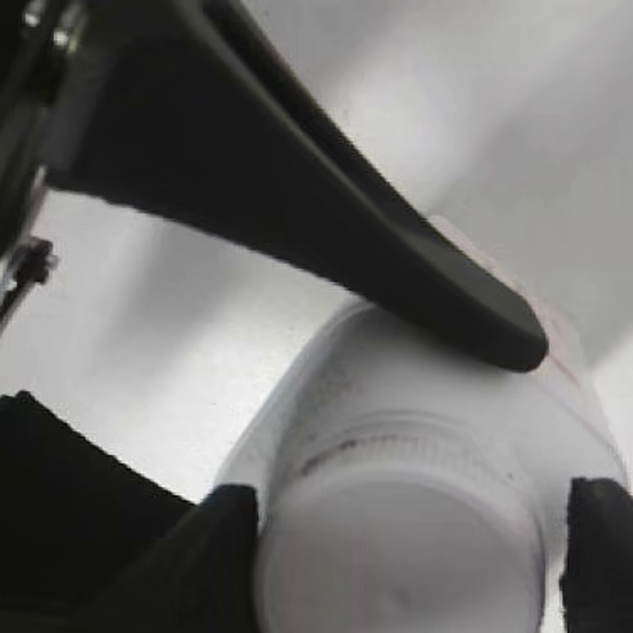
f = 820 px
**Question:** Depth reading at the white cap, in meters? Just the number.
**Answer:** 0.105

